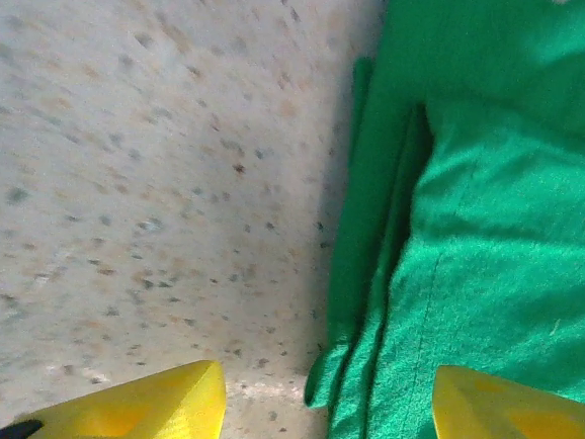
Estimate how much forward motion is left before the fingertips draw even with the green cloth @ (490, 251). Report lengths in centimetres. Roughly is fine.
~4 centimetres.
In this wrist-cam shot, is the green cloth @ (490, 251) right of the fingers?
Yes.
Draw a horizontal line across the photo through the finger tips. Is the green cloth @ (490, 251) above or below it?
Above.
